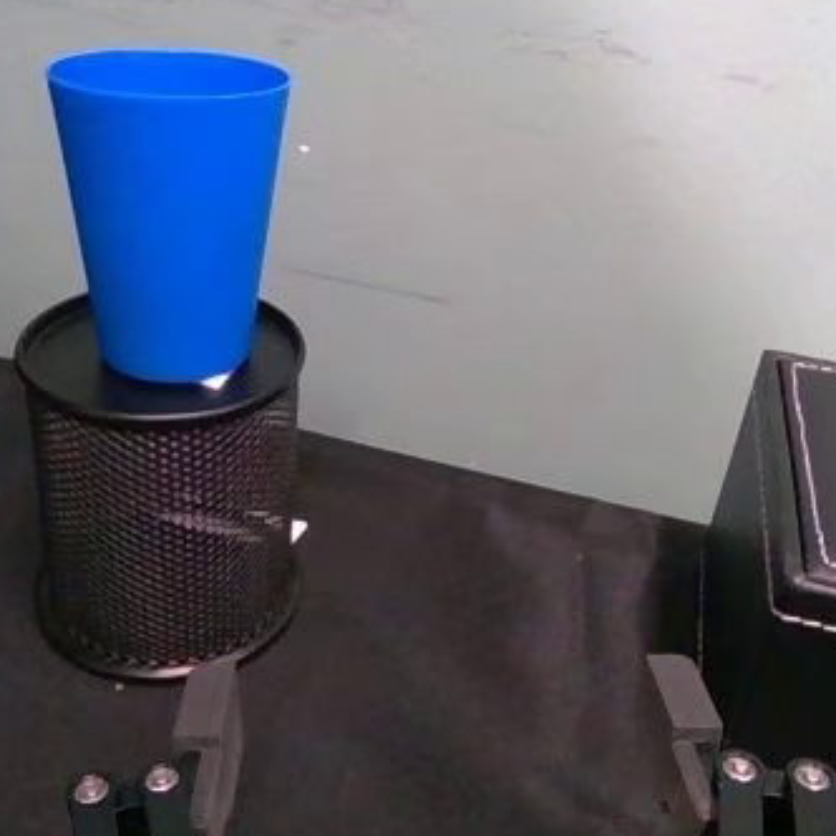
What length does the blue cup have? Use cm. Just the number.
9.4

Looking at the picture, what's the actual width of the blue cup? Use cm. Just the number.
5.0

